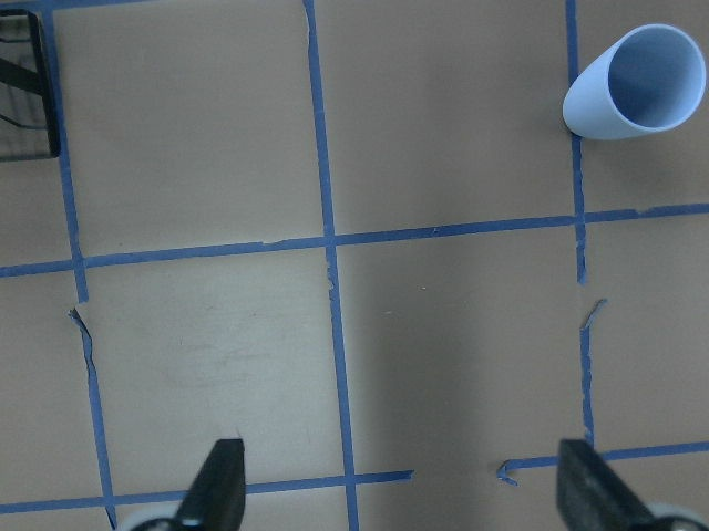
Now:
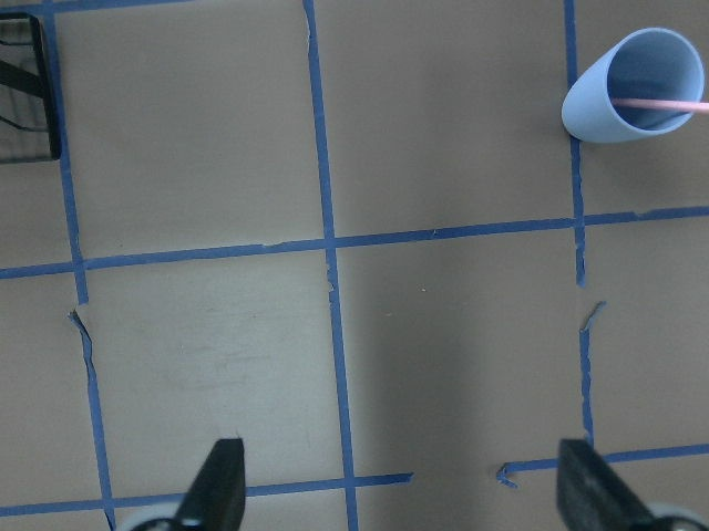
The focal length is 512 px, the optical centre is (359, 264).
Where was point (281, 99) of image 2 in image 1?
[281, 96]
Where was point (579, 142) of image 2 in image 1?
[580, 139]
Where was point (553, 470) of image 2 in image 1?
[553, 468]
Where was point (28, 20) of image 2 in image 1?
[26, 17]
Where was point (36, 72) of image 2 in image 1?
[34, 69]
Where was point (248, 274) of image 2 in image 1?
[248, 272]
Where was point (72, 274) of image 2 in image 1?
[72, 273]
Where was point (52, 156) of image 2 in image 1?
[51, 154]
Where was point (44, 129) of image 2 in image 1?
[44, 127]
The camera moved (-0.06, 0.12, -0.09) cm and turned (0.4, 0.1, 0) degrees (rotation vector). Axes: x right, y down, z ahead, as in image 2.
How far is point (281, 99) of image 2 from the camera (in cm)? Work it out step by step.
In image 1: (281, 96)
Lens distortion: small
Without the rotation = (281, 96) rotated by (-0.4, -0.1, 0) degrees = (280, 100)
Parallax in x = 280 - 281 = -1 px, too small to triangulate
Depth ~ 48.3 cm
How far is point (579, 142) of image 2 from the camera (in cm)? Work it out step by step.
In image 1: (580, 139)
Lens distortion: small
Without the rotation = (580, 139) rotated by (-0.4, -0.1, 0) degrees = (579, 143)
Parallax in y = 143 - 142 = 1 px, too small to triangulate
Depth ~ 49.1 cm
